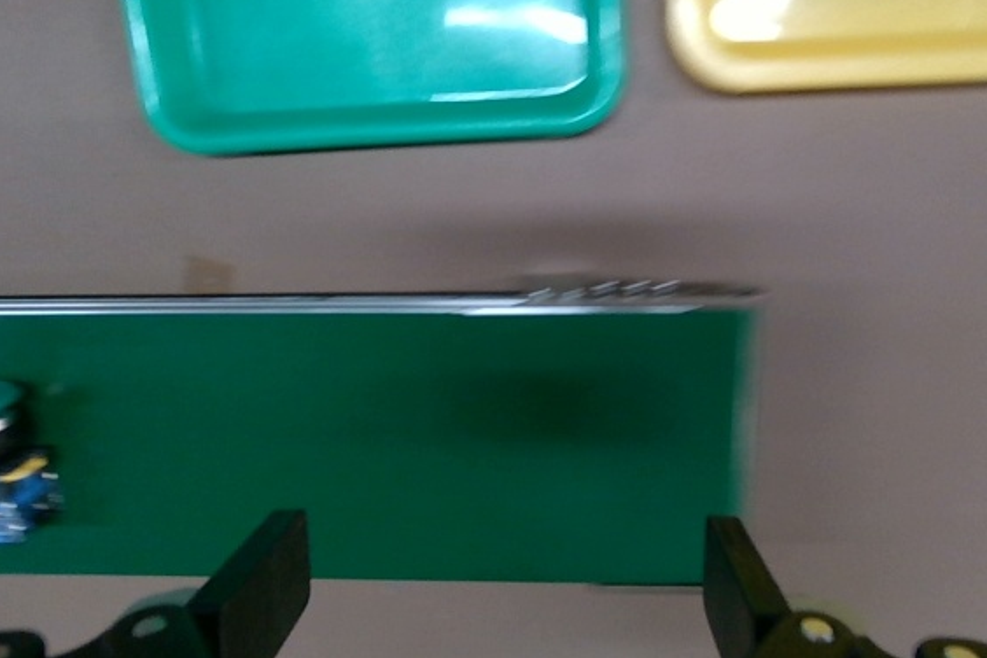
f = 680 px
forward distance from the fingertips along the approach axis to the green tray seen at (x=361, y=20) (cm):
22
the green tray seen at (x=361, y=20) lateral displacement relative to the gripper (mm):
92 to the left
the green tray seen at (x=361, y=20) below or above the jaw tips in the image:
above
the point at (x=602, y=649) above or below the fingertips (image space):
below
